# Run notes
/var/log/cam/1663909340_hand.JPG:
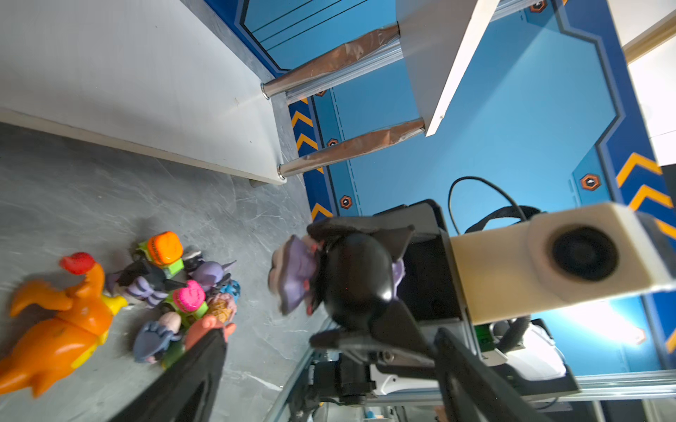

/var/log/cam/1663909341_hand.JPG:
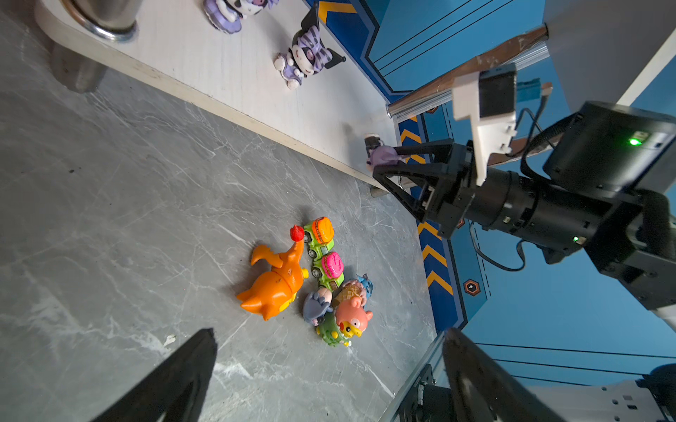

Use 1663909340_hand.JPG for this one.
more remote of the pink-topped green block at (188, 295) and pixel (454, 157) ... pixel (454, 157)
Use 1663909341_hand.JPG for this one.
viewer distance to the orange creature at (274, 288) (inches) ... 8.6
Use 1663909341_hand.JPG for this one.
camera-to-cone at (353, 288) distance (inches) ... 13.4
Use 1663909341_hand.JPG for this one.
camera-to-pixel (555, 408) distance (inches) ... 13.4
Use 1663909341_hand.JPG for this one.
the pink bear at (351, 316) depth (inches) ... 11.0
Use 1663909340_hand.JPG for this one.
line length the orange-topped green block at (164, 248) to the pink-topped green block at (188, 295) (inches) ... 2.2
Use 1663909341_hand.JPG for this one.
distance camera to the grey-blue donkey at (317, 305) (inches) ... 10.7
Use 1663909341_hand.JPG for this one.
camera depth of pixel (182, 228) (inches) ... 7.8
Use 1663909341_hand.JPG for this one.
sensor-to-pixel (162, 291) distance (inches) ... 7.0
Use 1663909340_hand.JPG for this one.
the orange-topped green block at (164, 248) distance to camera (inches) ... 9.4
